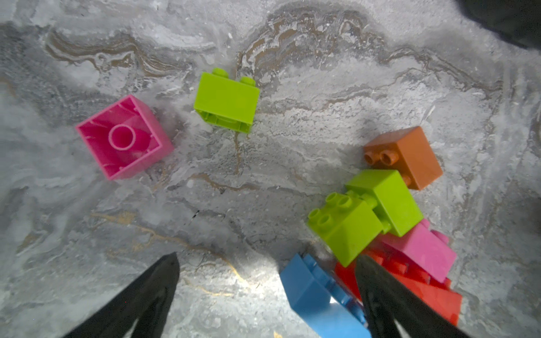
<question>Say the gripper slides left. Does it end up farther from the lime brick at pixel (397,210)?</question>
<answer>yes</answer>
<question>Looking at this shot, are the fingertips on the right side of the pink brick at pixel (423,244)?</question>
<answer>no</answer>
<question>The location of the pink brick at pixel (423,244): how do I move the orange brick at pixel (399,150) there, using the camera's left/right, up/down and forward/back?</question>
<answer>1.4 cm to the right, 5.2 cm down, 0.1 cm back</answer>
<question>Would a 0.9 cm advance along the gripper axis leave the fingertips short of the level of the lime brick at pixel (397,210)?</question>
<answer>yes</answer>
